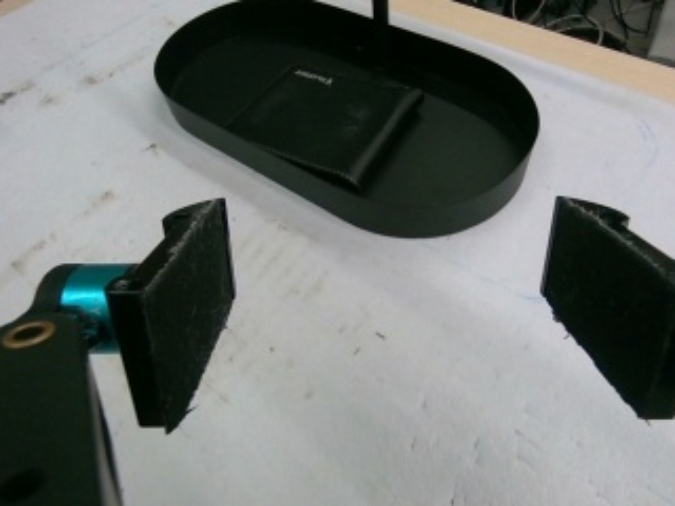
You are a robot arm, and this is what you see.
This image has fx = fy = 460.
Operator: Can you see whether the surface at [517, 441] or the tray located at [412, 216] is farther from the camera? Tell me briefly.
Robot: The tray located at [412, 216].
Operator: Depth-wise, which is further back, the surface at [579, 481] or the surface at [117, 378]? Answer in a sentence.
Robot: The surface at [117, 378] lies farther out.
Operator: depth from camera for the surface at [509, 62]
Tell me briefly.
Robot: Close to 14.2 inches.
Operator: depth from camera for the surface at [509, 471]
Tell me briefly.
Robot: Looks like 7.8 inches.
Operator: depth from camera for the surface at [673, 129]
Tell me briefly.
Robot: Depth: 12.0 inches.
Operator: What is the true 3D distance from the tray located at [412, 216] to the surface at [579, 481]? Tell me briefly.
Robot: ~5.8 inches
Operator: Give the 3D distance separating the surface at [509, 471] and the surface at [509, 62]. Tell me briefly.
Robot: Approximately 12.0 inches.
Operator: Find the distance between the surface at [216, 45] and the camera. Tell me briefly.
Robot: Roughly 15.8 inches from the viewpoint.
